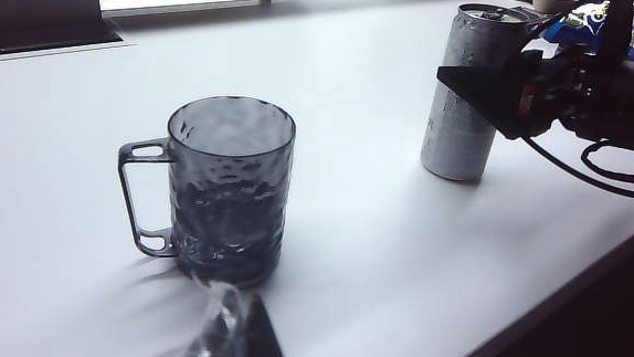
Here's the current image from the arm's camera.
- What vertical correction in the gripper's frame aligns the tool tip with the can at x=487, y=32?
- down: 5.2 centimeters
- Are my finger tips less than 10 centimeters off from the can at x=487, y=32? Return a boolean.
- false
